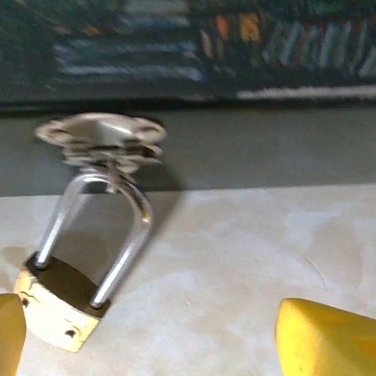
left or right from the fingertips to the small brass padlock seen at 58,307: Left.
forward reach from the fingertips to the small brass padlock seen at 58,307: 14 mm.
